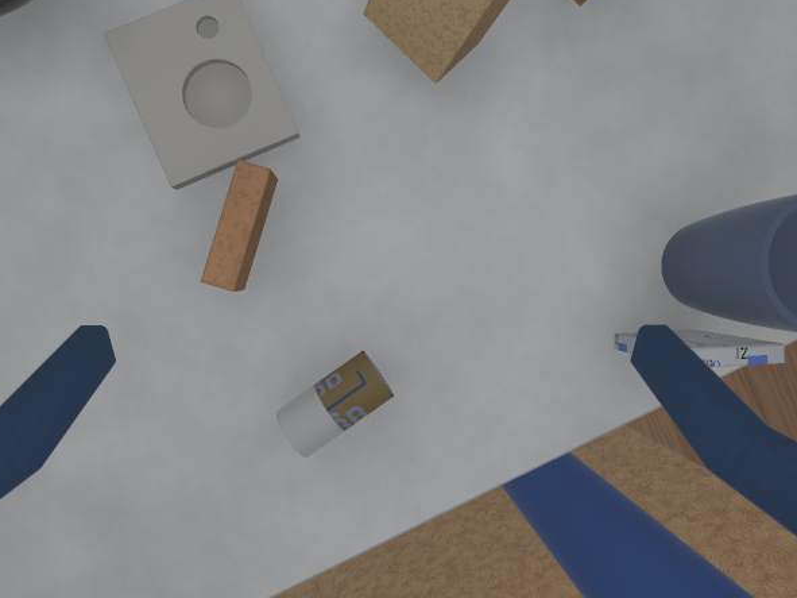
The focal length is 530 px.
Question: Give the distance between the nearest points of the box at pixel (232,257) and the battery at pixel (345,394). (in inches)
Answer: 2.2

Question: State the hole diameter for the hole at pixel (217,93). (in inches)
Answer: 1.3

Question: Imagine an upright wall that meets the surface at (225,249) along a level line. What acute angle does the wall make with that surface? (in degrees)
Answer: 90

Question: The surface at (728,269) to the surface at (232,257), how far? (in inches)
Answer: 8.2

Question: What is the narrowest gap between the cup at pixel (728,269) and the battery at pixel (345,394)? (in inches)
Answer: 5.8

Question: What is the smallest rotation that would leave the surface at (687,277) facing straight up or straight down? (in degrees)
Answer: 84

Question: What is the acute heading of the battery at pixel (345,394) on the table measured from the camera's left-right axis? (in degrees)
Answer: 35

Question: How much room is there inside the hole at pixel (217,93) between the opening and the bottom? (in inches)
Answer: 0.2

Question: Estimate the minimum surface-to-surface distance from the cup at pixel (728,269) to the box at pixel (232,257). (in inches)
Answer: 7.6

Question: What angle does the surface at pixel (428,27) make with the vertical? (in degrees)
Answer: 20

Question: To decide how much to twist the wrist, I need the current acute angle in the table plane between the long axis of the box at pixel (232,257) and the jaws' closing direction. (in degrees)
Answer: 73

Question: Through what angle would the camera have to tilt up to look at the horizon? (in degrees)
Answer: 84

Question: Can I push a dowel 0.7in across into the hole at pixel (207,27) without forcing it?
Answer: no

